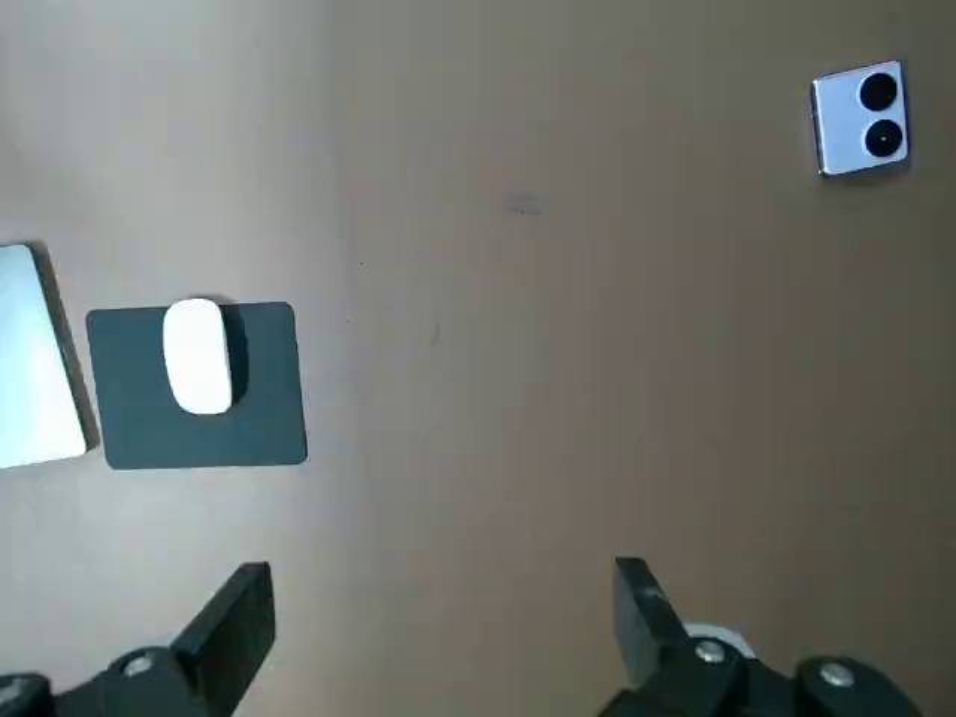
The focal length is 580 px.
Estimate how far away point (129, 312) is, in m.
0.56
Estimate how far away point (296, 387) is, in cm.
57.2
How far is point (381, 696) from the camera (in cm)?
62.3
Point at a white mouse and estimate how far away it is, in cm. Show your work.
Location: (194, 329)
Endpoints: (189, 299), (204, 414)
Span in the image = √((204 − 189)² + (414 − 299)²) = 116 px
Physical span ≈ 11.3 cm
Depth = focal length × physical span / span in the image = 580 × 11.3 / 116 = 56.5 cm
